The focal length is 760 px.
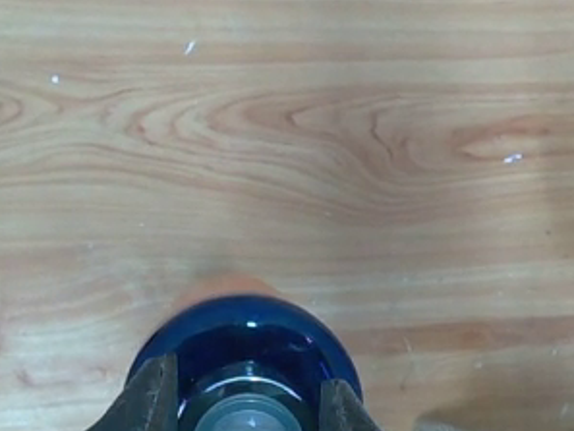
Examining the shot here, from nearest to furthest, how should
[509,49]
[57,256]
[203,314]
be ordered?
[203,314]
[57,256]
[509,49]

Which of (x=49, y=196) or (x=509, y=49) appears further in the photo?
(x=509, y=49)

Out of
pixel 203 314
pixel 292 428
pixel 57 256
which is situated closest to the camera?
pixel 292 428

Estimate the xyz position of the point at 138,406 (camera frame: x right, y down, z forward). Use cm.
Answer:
(-2.4, 3.0, 11.6)

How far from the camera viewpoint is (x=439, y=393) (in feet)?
1.20

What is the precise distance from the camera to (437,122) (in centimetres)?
37.7

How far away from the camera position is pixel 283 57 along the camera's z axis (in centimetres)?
36.9

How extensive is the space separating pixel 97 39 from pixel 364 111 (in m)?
0.13

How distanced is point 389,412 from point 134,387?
0.25 metres

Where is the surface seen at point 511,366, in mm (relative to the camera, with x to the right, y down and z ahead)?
(111, 75, 372)

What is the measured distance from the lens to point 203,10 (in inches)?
14.40

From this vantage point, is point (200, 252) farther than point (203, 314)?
Yes

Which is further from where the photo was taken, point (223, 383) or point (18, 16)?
point (18, 16)

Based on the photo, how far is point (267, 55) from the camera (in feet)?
1.21

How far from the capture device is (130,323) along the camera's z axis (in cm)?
34.8

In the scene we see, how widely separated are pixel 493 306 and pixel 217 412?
257mm

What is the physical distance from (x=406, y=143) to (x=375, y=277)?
0.217 feet

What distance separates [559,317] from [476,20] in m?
0.15

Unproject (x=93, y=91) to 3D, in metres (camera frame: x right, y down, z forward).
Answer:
(-0.090, -0.057, 0.356)

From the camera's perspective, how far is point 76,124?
35.3 centimetres

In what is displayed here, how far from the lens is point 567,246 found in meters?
0.38

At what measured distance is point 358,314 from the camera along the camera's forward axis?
363 mm

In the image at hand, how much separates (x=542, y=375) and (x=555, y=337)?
20mm
